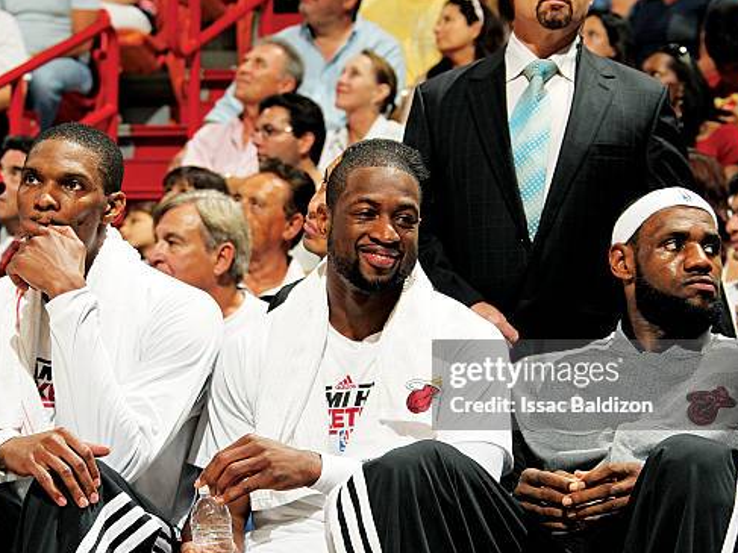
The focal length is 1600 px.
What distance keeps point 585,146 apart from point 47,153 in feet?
5.07

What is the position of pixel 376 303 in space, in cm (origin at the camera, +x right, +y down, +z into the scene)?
(2, 7, 433)

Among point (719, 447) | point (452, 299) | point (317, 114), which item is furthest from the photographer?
point (317, 114)

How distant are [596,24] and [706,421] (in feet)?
13.1

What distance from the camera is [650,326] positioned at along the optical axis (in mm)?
4354

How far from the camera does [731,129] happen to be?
791 cm

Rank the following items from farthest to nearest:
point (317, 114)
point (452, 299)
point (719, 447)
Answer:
point (317, 114)
point (452, 299)
point (719, 447)

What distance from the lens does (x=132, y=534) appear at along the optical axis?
3.82 meters

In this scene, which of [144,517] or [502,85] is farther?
[502,85]

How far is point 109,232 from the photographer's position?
4550 millimetres

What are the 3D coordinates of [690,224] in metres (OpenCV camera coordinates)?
(0.88, -0.14, 4.38)

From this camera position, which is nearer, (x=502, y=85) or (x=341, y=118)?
(x=502, y=85)

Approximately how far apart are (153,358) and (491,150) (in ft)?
3.91

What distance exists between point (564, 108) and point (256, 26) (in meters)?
4.95

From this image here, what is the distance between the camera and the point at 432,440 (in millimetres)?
3866

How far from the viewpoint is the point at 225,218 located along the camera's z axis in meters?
5.87

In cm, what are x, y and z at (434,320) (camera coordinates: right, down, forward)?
(17, 12, 424)

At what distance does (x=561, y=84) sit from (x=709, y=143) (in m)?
3.31

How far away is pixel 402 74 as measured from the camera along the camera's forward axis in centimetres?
837

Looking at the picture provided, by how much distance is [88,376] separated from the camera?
4.04 meters

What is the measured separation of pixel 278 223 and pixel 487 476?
2881 millimetres

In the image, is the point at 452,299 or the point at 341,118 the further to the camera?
the point at 341,118

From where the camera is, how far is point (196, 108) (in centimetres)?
853
